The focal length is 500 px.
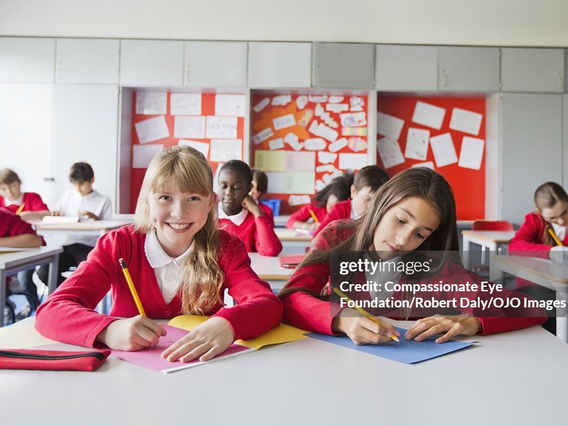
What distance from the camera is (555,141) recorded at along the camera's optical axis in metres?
5.06

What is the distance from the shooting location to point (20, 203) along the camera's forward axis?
402cm

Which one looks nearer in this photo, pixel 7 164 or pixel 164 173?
pixel 164 173

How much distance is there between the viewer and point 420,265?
139cm

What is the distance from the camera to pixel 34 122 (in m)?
4.96

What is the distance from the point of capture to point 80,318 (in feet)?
2.97

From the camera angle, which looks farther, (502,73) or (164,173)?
(502,73)

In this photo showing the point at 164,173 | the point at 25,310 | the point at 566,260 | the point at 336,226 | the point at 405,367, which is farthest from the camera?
the point at 25,310

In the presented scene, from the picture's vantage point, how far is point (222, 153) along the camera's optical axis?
5.15 m

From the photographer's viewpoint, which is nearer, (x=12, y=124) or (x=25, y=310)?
(x=25, y=310)

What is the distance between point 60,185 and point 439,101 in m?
3.97

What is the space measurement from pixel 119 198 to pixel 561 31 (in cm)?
477

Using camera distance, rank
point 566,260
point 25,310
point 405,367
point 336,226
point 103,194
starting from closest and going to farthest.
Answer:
1. point 405,367
2. point 336,226
3. point 566,260
4. point 25,310
5. point 103,194

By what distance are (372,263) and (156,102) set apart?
4295 millimetres

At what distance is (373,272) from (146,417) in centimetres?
90

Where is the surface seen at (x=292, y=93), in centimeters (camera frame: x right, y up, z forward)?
(8, 123, 515)

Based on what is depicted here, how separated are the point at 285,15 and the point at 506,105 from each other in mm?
2364

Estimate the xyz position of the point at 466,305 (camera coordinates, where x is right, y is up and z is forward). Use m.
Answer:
(0.46, -0.23, 1.29)

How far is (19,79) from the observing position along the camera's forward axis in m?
4.88

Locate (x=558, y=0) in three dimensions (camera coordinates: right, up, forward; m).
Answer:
(2.79, 2.17, 5.21)

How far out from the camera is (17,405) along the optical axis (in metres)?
0.63

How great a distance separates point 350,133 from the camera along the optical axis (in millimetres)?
5220

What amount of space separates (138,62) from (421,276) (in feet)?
14.0
